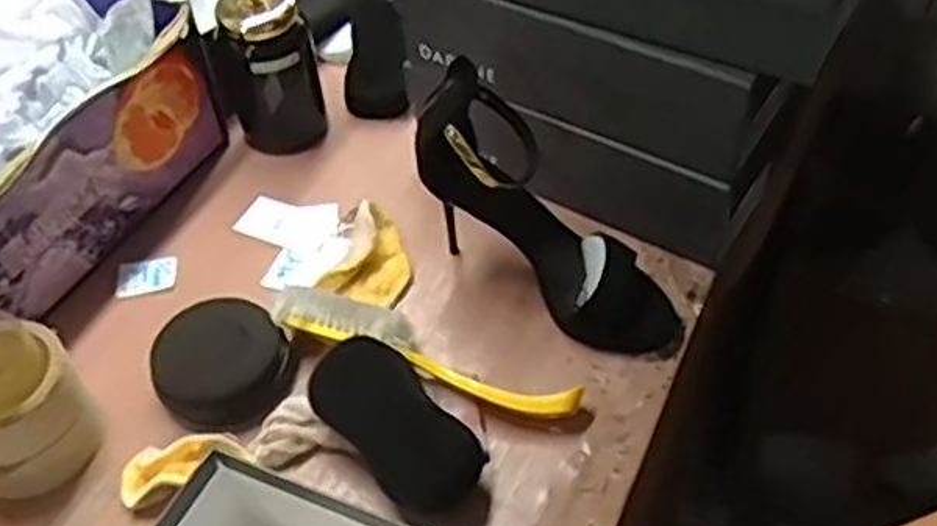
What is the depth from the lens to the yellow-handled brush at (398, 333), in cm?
67.2
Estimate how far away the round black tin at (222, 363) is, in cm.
68.4
